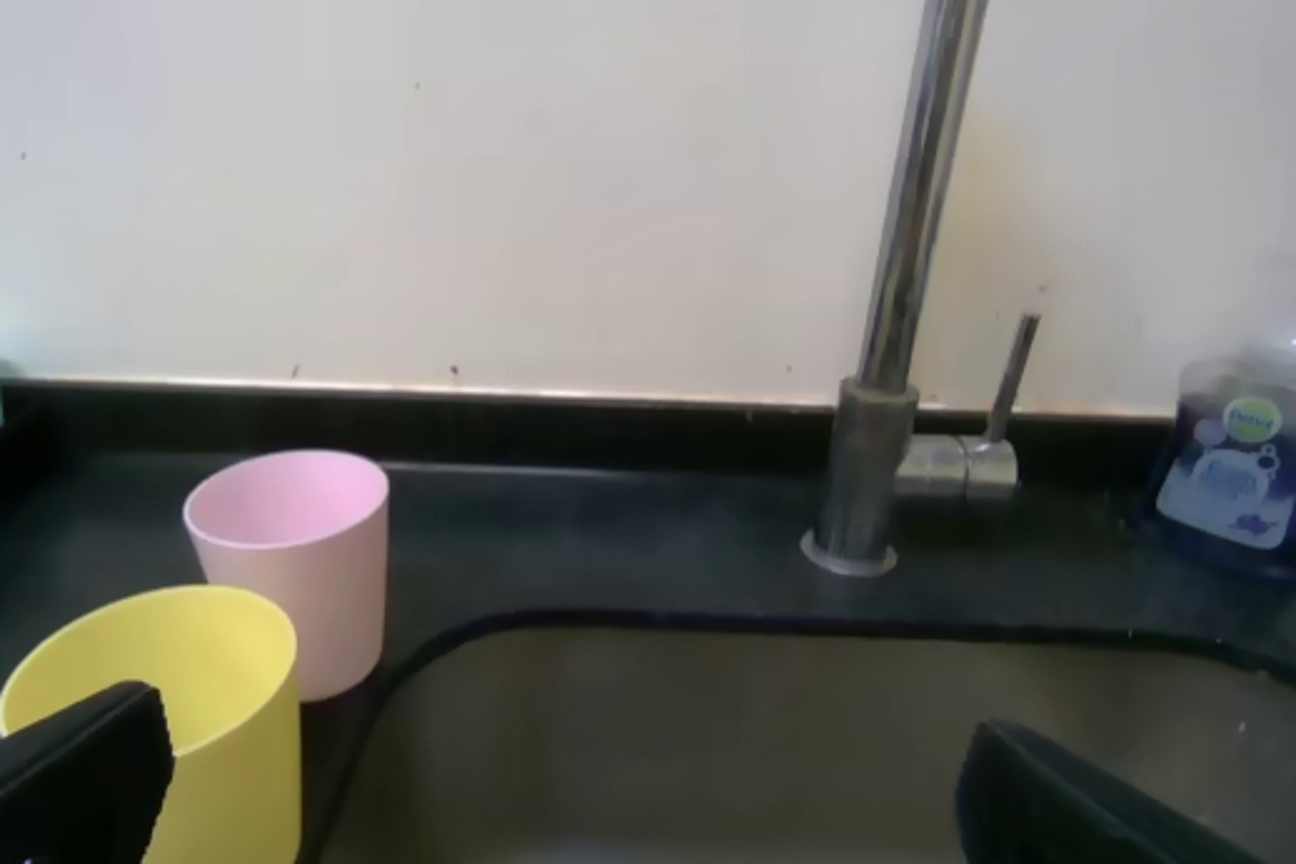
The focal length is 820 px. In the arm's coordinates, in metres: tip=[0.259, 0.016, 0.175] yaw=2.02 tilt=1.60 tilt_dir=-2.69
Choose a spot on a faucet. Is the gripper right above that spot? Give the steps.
Faucet: pixel (885, 463)
Spot straight below the gripper: below the image
Gap right in the image ~ 0.145 m
Gap up in the image ~ 0.280 m
Image right, in the arm's axes = (cos(yaw), sin(yaw)) = (cos(2.02), sin(2.02)) = (-0.434, 0.901)
Image up, in the arm's axes = (-sin(yaw), cos(yaw)) = (-0.901, -0.434)
Move = gap right * image right + gap up * image up = 0.145 * (-0.434, 0.901) + 0.280 * (-0.901, -0.434) = (-0.315, 0.009) m
New position = tip + move = (0.259, 0.016) + (-0.315, 0.009) = (-0.056, 0.025) m
Length of the move = sqrt((-0.315)**2 + 0.009**2) = 0.315 m
Lined up (within 0.02 m)? 0.315 >= 0.02, so no
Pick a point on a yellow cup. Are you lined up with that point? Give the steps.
Yellow cup: pixel (198, 640)
Spot straight below the gripper: below the image
Gap right in the image ~ -0.124 m
Gap up in the image ~ 0.136 m
Image right, in the arm's axes = (cos(yaw), sin(yaw)) = (cos(2.02), sin(2.02)) = (-0.434, 0.901)
Image up, in the arm's axes = (-sin(yaw), cos(yaw)) = (-0.901, -0.434)
Move = gap right * image right + gap up * image up = -0.124 * (-0.434, 0.901) + 0.136 * (-0.901, -0.434) = (-0.069, -0.171) m
New position = tip + move = (0.259, 0.016) + (-0.069, -0.171) = (0.190, -0.155) m
Length of the move = sqrt((-0.069)**2 + (-0.171)**2) = 0.184 m
Lined up (within 0.02 m)? 0.184 >= 0.02, so no
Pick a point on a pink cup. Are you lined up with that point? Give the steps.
Pink cup: pixel (285, 515)
Spot straight below the gripper: below the image
Gap right in the image ~ -0.125 m
Gap up in the image ~ 0.226 m
Image right, in the arm's axes = (cos(yaw), sin(yaw)) = (cos(2.02), sin(2.02)) = (-0.434, 0.901)
Image up, in the arm's axes = (-sin(yaw), cos(yaw)) = (-0.901, -0.434)
Move = gap right * image right + gap up * image up = -0.125 * (-0.434, 0.901) + 0.226 * (-0.901, -0.434) = (-0.149, -0.211) m
New position = tip + move = (0.259, 0.016) + (-0.149, -0.211) = (0.110, -0.195) m
Length of the move = sqrt((-0.149)**2 + (-0.211)**2) = 0.258 m
Lined up (within 0.02 m)? 0.258 >= 0.02, so no
